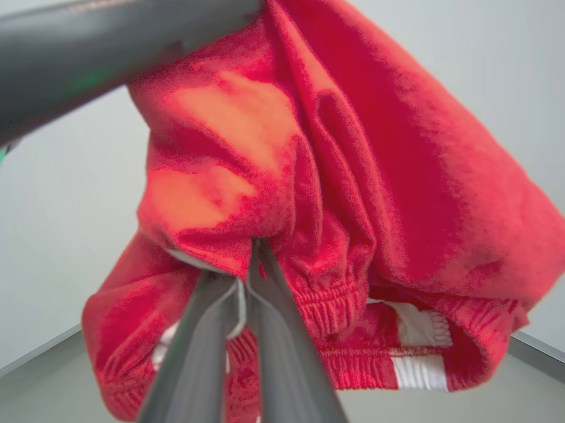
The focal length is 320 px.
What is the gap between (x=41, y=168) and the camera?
1.370 ft

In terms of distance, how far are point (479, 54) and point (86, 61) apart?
0.564 m

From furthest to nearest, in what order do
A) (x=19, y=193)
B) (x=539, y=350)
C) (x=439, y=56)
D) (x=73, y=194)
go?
(x=539, y=350)
(x=439, y=56)
(x=73, y=194)
(x=19, y=193)

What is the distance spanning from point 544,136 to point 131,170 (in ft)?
2.034

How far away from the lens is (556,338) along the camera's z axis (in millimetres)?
578

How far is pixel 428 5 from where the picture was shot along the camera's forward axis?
0.501 meters

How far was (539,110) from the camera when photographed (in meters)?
0.480

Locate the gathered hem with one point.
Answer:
[335, 298]

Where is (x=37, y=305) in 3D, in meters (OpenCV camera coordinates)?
(-0.410, 0.160, 0.482)

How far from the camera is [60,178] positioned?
0.442 m

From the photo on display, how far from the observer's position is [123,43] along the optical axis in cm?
7.3

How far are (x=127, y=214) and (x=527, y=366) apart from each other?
0.802 m

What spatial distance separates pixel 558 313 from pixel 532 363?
0.168m

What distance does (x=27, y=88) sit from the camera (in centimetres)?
6.3

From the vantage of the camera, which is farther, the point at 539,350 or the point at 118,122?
the point at 539,350

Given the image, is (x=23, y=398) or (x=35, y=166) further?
(x=23, y=398)

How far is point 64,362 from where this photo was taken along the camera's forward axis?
22.36 inches

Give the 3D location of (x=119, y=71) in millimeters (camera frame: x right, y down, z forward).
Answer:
(-41, -35, 75)
